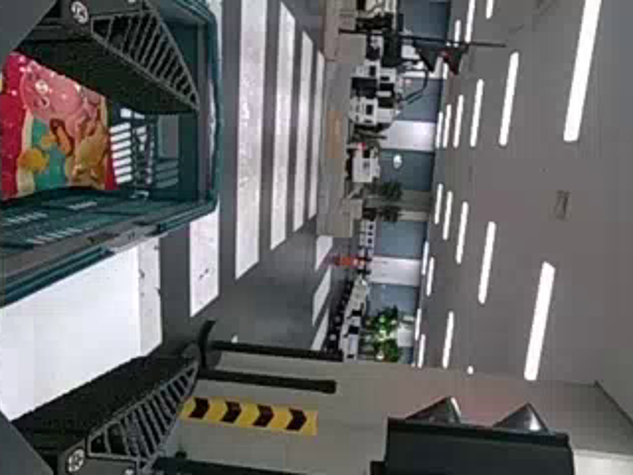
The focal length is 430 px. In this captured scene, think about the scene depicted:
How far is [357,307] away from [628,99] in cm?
865.3

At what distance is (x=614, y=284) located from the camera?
2.77 m

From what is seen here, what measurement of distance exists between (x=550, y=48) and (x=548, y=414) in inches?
151.07

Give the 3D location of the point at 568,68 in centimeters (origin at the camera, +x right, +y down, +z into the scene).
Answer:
(242.0, -163.0, 387.3)

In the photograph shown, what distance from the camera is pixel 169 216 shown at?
39.6 centimetres

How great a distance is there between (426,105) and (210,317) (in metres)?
11.30

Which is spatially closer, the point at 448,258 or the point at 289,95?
the point at 289,95

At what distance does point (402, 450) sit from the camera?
5.374 feet

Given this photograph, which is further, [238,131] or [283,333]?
[283,333]

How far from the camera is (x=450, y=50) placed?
18.769ft

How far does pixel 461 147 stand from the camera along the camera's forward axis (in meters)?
9.20

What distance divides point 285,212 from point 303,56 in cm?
172.8

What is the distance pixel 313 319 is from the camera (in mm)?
7233

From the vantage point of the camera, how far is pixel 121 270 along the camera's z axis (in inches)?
23.30

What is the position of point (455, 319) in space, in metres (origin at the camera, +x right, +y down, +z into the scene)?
(2.709, 1.595, 8.105)

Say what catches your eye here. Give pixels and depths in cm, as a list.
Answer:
- red bag (58,127): 38.7 cm

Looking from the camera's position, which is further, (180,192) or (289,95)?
(289,95)

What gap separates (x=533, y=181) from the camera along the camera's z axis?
179.96 inches
